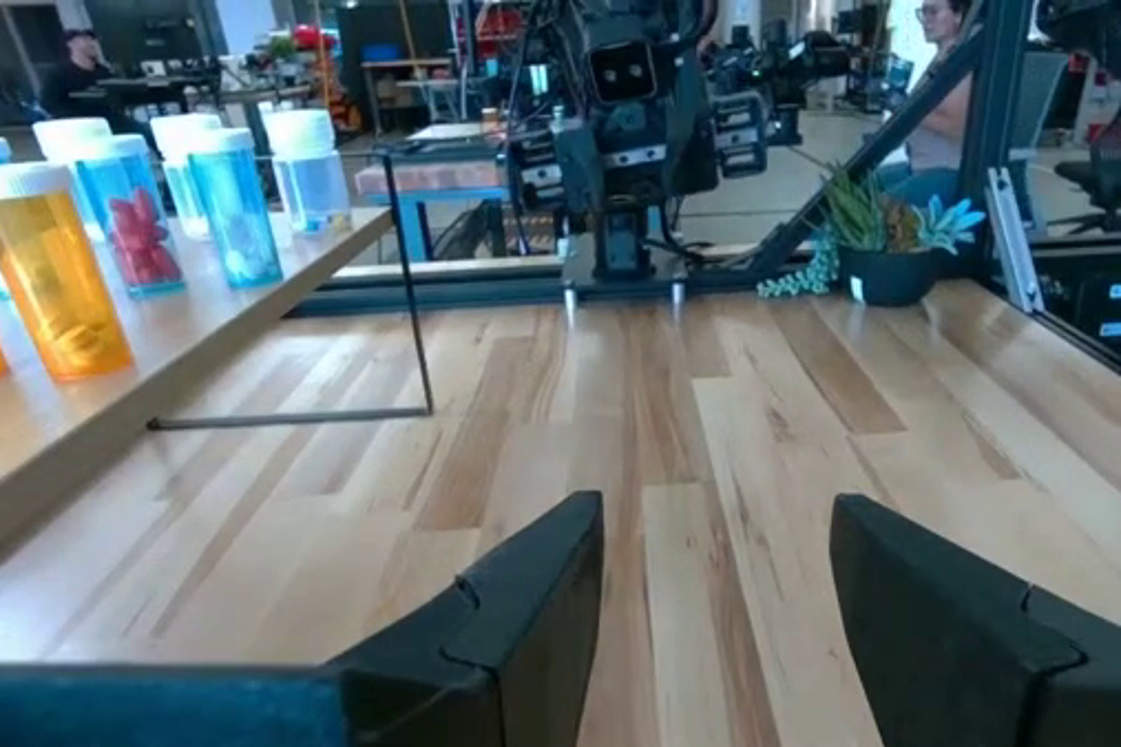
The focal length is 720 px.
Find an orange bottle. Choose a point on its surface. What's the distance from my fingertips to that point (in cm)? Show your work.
Where the fingertips would meet: at (732, 528), depth ~ 11.0 cm
Orange bottle: at (54, 264), depth ~ 21.1 cm
Forward = object depth - fingertip depth = 21.1 - 11.0 = 10.1 cm
Right of the fingertips ~ -19.3 cm
Down from the fingertips ~ -6.1 cm
Total distance = sqrt(forward**2 + right**2 + down**2) = sqrt(10.1**2 + (-19.3)**2 + (-6.1)**2) = 22.6 cm
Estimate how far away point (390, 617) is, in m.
0.333
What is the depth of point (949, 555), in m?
0.082
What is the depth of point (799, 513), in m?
0.394
